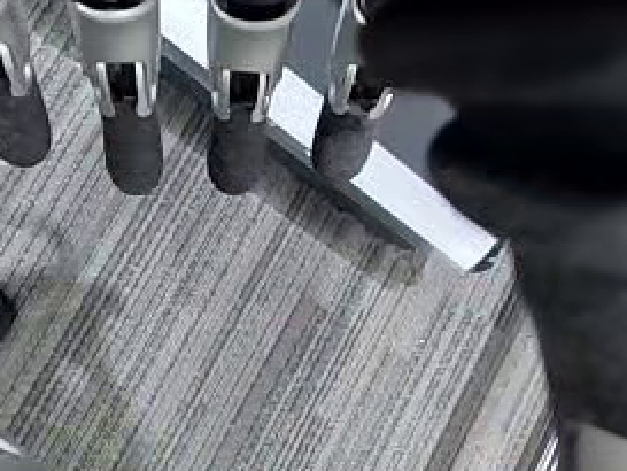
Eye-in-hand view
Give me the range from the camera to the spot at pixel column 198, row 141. About 604 millimeters from the camera.
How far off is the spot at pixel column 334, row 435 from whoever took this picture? Roughly 628 millimeters.
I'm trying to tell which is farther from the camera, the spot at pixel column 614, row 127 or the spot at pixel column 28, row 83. It would be the spot at pixel column 28, row 83.
